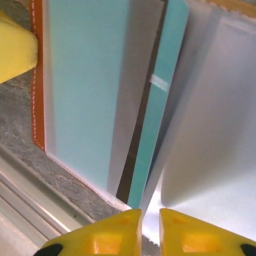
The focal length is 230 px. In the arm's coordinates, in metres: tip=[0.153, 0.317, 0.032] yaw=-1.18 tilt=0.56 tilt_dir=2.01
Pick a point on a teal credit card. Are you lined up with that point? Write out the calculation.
Teal credit card: at (164, 93)
Spot straight below the gripper: (161, 206)
Gap right in the image ≈ 0.000 m
Gap up in the image ≈ 0.051 m
Image right, in the arm's axes = (cos(yaw), sin(yaw)) = (cos(-1.18), sin(-1.18)) = (0.381, -0.925)
Image up, in the arm's axes = (-sin(yaw), cos(yaw)) = (0.925, 0.381)
Move = gap right × image right + gap up × image up = 0.000 × (0.381, -0.925) + 0.051 × (0.925, 0.381) = (0.047, 0.019) m
Goal = tip + move = (0.153, 0.317) + (0.047, 0.019) = (0.200, 0.336) m
Length of the move = √(0.047² + 0.019²) = 0.051 m
Lined up (within 0.02 m)? 0.051 ≥ 0.02, so no
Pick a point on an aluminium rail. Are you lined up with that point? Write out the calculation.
Aluminium rail: at (12, 188)
Spot straight below the gripper: (161, 206)
Gap right in the image ≈ -0.154 m
Gap up in the image ≈ -0.065 m (as if seen from straight overhead; perspective puts the point's pixel above the landing spot)
Image right, in the arm's axes = (cos(yaw), sin(yaw)) = (cos(-1.18), sin(-1.18)) = (0.381, -0.925)
Image up, in the arm's axes = (-sin(yaw), cos(yaw)) = (0.925, 0.381)
Move = gap right × image right + gap up × image up = -0.154 × (0.381, -0.925) + (-0.065) × (0.925, 0.381) = (-0.119, 0.118) m
Goal = tip + move = (0.153, 0.317) + (-0.119, 0.118) = (0.034, 0.435) m
Length of the move = √((-0.119)² + 0.118²) = 0.168 m
Lined up (within 0.02 m)? 0.168 ≥ 0.02, so no
